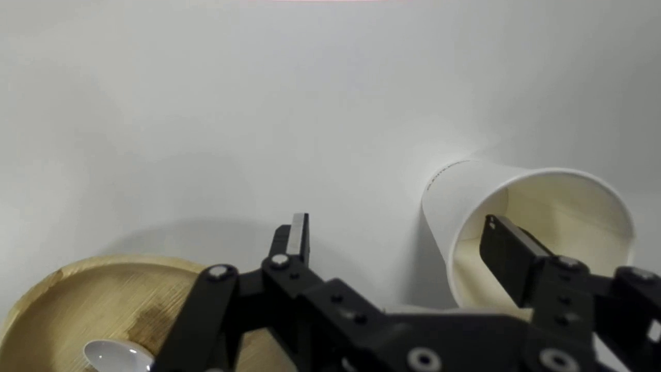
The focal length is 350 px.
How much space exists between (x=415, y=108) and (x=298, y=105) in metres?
0.074

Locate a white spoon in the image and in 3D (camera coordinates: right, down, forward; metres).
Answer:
(115, 355), at (-0.145, 0.118, 0.246)

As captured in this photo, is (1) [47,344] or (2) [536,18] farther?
(1) [47,344]

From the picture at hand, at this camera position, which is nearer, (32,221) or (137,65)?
(137,65)

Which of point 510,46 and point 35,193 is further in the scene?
point 35,193

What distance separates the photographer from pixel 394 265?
0.252 metres

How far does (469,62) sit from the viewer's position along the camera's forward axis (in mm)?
217

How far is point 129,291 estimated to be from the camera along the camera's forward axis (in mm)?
251

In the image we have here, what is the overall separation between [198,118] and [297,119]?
2.49 inches

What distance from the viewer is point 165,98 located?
0.728ft

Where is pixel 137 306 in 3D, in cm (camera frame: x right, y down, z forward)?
(-13.5, 8.7, 25.4)

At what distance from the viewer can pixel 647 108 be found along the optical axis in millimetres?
225

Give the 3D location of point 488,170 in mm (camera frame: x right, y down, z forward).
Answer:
(87, -8, 188)

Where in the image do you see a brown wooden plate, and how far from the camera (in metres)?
[67, 304], 0.249 metres

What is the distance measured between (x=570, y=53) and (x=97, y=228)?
32.7 cm

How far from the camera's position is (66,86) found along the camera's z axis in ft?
0.721

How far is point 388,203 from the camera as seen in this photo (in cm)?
24.0

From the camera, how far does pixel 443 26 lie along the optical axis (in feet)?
0.696

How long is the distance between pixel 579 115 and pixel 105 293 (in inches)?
13.40
